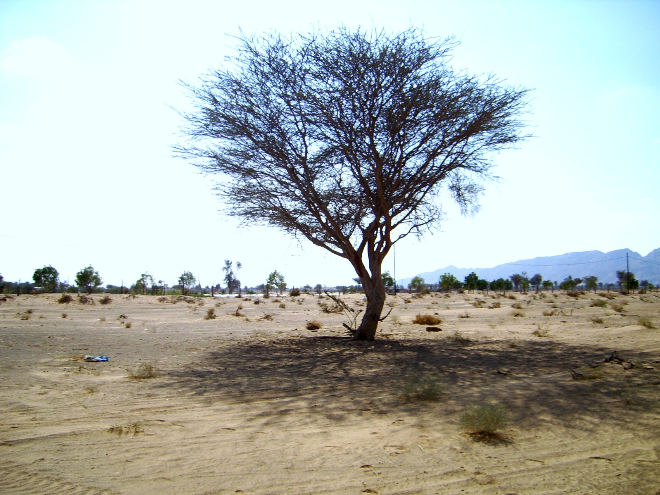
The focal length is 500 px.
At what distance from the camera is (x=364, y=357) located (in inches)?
525

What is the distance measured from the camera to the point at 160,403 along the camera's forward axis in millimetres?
7809

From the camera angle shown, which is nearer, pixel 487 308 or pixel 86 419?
pixel 86 419

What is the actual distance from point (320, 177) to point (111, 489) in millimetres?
12810

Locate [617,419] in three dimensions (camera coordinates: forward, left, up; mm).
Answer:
(6504, -3755, -2245)

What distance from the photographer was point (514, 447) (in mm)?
5656

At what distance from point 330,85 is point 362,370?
839cm

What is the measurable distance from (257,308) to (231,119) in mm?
22208

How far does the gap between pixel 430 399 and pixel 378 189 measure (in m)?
8.22

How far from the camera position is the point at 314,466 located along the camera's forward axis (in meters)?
5.20

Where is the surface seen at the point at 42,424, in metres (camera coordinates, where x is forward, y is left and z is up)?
(6.50, 3.75, -2.31)

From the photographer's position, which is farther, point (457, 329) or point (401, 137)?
point (457, 329)

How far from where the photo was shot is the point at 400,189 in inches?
650

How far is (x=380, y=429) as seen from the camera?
647cm

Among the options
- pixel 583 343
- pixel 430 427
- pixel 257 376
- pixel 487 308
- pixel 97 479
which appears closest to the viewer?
pixel 97 479

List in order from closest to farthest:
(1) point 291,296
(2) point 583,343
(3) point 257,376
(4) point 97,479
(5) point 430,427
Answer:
(4) point 97,479
(5) point 430,427
(3) point 257,376
(2) point 583,343
(1) point 291,296

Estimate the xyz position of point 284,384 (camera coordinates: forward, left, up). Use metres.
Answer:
(9.72, 0.89, -2.67)

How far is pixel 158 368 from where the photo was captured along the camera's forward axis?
1095 cm

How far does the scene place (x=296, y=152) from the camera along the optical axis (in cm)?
1586

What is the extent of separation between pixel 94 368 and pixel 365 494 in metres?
8.18

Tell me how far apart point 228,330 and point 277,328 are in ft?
7.87

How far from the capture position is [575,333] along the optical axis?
17625 mm

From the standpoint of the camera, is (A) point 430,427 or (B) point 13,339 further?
(B) point 13,339
